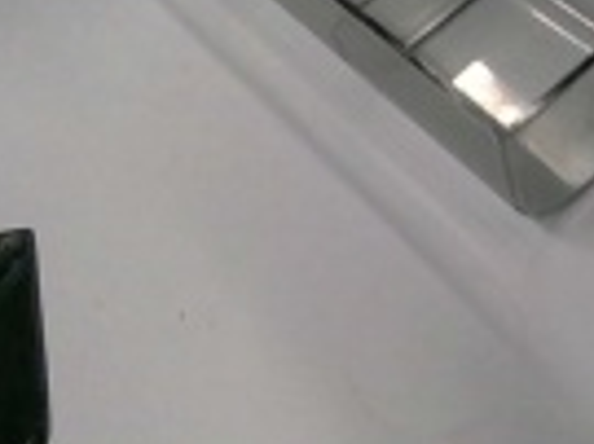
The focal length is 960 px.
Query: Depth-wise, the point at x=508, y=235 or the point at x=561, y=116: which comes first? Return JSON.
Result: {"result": "point at x=561, y=116"}
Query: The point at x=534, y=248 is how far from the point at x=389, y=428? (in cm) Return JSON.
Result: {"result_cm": 5.0}
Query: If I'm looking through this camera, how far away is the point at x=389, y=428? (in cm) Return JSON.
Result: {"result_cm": 19.9}
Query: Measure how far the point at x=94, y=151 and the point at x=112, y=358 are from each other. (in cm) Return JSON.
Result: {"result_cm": 6.0}
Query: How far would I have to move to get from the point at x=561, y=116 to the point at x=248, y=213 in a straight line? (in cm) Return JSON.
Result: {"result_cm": 8.6}
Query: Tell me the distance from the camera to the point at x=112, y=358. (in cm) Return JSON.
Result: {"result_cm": 22.7}
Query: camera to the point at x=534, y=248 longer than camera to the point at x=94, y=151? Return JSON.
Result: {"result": false}
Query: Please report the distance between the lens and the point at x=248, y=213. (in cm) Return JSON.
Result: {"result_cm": 23.5}
